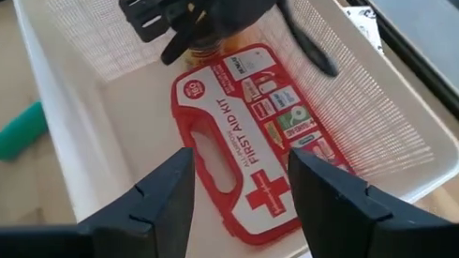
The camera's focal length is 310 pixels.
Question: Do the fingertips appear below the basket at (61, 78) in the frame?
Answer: yes

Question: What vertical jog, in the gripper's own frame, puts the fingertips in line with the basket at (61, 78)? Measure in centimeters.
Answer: down: 3 cm

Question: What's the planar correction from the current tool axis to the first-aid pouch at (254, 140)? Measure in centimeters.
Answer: right: 3 cm / down: 11 cm

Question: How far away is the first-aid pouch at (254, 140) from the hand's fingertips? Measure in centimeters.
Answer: 27 cm

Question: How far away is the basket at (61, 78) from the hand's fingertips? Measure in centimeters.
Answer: 29 cm

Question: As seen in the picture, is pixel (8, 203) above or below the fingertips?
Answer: below

